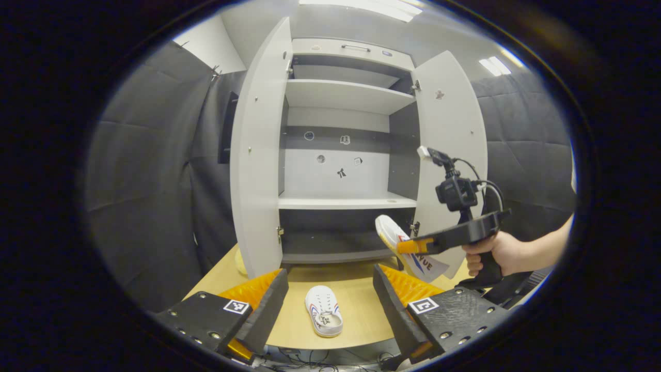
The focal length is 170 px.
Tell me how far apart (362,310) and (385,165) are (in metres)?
0.714

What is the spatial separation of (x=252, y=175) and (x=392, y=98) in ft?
1.979

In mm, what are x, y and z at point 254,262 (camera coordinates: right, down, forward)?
(-129, 146, 234)

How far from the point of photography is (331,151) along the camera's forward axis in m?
0.739

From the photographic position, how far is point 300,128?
69.9cm

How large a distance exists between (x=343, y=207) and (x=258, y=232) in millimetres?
282

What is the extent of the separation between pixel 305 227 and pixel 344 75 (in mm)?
844

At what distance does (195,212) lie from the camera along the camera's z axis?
728 millimetres

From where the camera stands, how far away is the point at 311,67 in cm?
54.5

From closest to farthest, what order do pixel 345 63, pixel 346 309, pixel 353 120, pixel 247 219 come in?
pixel 247 219 → pixel 346 309 → pixel 345 63 → pixel 353 120

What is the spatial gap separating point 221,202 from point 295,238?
1.587ft

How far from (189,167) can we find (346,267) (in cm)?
102.1

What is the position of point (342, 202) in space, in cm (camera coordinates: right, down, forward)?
(3.8, 5.8, 53.1)

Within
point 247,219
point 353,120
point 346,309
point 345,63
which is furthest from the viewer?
point 353,120

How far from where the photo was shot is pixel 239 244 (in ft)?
0.686

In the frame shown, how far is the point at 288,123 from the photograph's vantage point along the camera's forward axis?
2.251ft

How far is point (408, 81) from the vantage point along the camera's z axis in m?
0.512

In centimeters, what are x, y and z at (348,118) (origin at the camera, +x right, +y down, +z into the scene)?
(8.7, -36.6, 71.3)

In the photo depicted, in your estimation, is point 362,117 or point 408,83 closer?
point 408,83

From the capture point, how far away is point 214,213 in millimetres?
754

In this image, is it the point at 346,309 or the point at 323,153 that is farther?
the point at 323,153

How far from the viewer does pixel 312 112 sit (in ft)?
2.255
